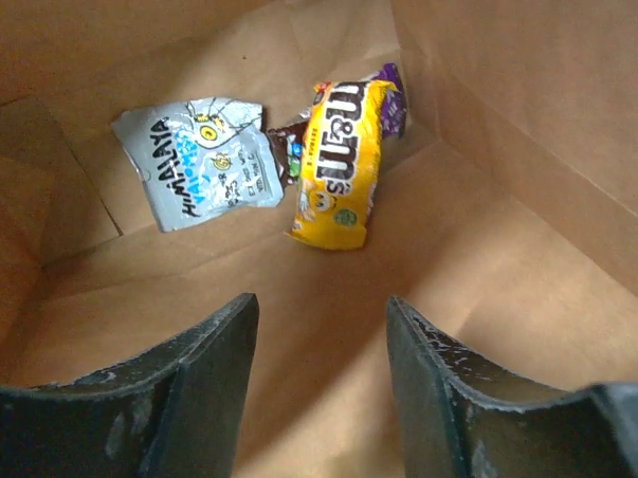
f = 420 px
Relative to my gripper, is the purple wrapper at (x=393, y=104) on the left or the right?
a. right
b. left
a
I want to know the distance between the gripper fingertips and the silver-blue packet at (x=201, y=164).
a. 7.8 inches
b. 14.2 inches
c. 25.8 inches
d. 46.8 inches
a
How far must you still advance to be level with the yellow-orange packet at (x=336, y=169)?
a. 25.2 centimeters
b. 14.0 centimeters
b
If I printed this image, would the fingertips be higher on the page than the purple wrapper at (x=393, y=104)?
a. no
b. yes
a
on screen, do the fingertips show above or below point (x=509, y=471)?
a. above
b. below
a
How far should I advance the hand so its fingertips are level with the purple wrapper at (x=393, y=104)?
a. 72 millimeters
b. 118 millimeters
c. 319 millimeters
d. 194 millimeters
d
